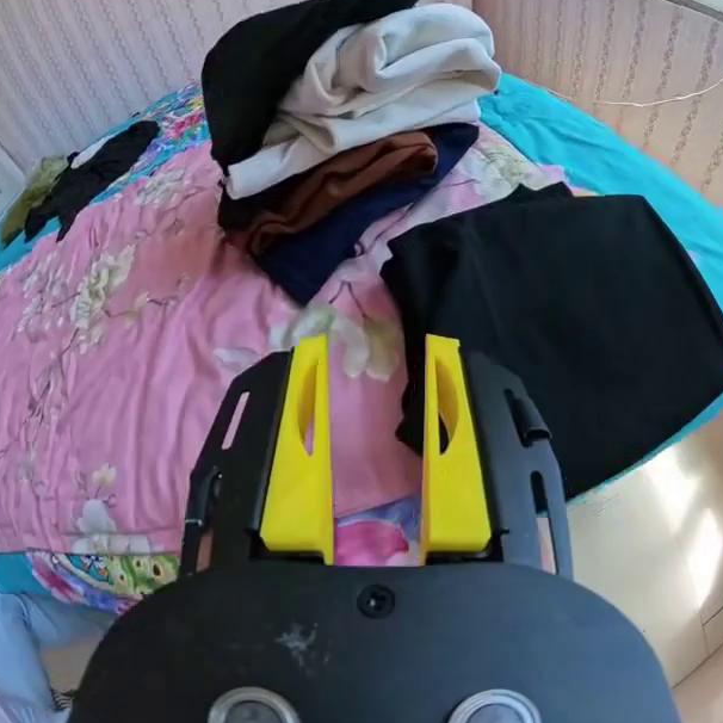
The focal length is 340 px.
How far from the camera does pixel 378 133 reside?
1.002 feet

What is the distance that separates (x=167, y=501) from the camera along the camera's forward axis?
0.967 feet

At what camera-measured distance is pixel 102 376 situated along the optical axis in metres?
0.39

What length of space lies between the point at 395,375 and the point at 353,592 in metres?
0.28

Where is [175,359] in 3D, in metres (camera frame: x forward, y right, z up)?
(0.367, -0.221, 0.000)

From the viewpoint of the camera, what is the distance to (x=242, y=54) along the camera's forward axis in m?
0.24

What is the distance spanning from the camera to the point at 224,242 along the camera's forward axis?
465mm

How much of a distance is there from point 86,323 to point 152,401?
27.8 centimetres

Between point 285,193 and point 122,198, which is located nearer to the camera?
point 285,193

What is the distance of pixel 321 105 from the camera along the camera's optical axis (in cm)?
25.6

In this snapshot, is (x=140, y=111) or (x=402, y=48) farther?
(x=140, y=111)

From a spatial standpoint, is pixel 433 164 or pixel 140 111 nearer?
pixel 433 164

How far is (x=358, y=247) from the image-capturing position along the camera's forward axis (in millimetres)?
391

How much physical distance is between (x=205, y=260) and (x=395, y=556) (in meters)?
0.45

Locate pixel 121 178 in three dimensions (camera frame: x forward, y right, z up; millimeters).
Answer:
(787, -751, 545)

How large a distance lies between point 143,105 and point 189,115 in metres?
0.85

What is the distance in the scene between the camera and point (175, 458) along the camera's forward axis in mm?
310

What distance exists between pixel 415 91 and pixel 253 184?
0.715 ft

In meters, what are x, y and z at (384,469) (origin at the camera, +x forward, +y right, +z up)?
(0.289, 0.020, -0.095)

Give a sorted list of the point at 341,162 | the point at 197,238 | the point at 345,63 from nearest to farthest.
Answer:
the point at 345,63 < the point at 341,162 < the point at 197,238

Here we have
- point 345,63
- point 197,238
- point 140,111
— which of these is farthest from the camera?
point 140,111

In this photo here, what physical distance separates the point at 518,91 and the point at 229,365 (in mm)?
848

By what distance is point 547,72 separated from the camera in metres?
1.00
